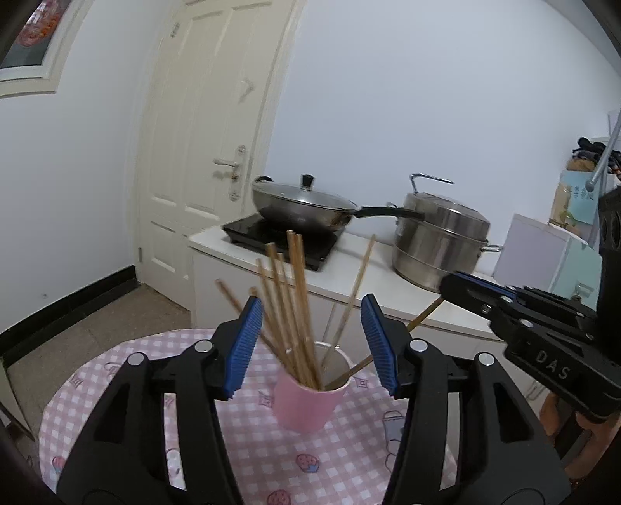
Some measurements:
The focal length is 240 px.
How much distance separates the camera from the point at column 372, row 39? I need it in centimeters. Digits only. 71.7
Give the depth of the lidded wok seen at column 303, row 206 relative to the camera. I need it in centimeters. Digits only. 57.5
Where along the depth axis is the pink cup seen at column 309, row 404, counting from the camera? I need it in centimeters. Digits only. 21.1
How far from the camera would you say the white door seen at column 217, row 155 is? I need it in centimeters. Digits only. 102.6
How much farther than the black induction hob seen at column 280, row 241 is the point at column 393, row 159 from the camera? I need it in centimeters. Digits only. 26.0
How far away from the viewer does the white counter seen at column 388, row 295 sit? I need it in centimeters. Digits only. 52.1
